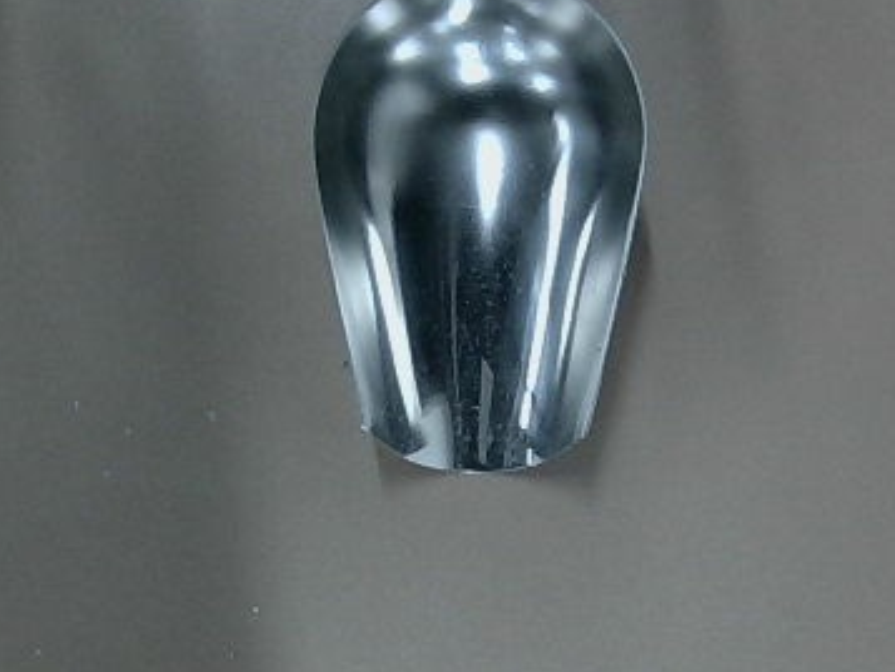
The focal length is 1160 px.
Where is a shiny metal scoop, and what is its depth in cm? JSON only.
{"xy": [477, 121], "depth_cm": 33.2}
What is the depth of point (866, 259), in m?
0.371
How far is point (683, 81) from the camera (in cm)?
37.2
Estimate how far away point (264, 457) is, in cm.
37.0
